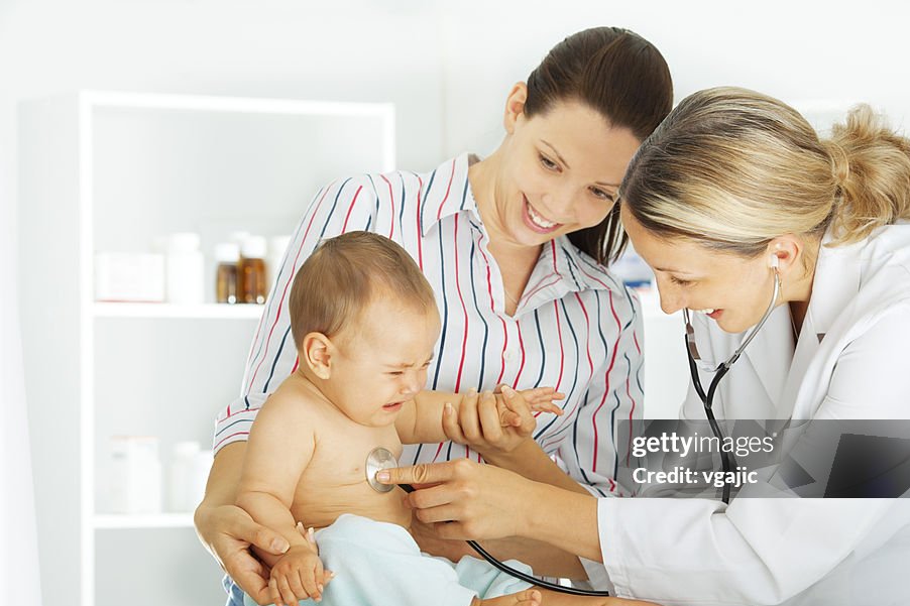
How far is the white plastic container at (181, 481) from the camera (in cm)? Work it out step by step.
Edge pixels: (184, 441), (183, 513)
True size ≈ 14.5 cm
Apparent size = √((184 − 183)² + (513 − 441)²) = 72 px
Focal length ≈ 2690 px
Distance from the camera = focal length × true size ÷ apparent size = 2690 × 14.5 ÷ 72 = 541.7 cm
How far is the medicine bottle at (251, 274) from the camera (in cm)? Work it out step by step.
Edge pixels: (253, 235), (253, 303)
True size ≈ 13.9 cm
Apparent size = 303 − 235 = 68 px
Distance from the camera = focal length × true size ÷ apparent size = 2690 × 13.9 ÷ 68 = 549.9 cm
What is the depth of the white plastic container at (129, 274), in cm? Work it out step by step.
Edge pixels: (94, 277), (165, 277)
True size ≈ 14.4 cm
Apparent size = 165 − 94 = 71 px
Distance from the camera = focal length × true size ÷ apparent size = 2690 × 14.4 ÷ 71 = 545.6 cm
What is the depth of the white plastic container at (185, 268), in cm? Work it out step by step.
Edge pixels: (184, 232), (184, 304)
True size ≈ 14.6 cm
Apparent size = 304 − 232 = 72 px
Distance from the camera = focal length × true size ÷ apparent size = 2690 × 14.6 ÷ 72 = 545.5 cm
